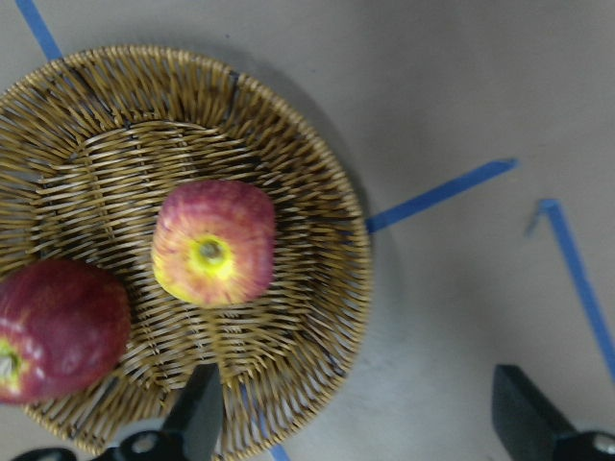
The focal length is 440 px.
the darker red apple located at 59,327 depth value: 20.9 cm
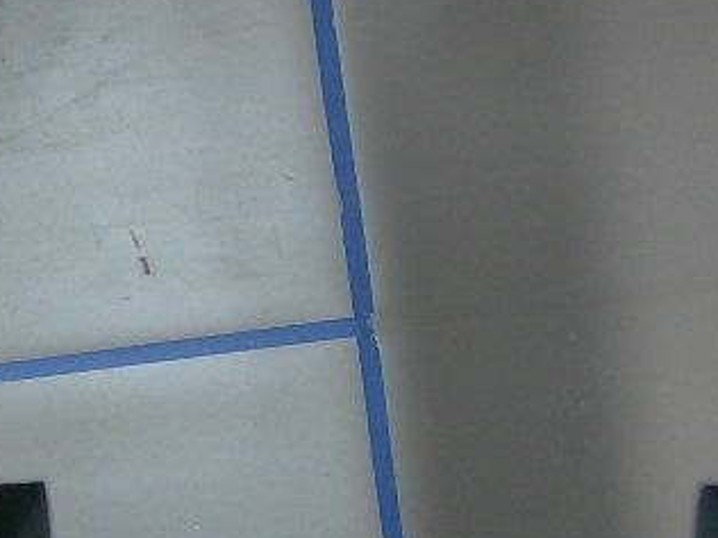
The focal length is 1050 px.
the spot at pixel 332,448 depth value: 53.0 cm
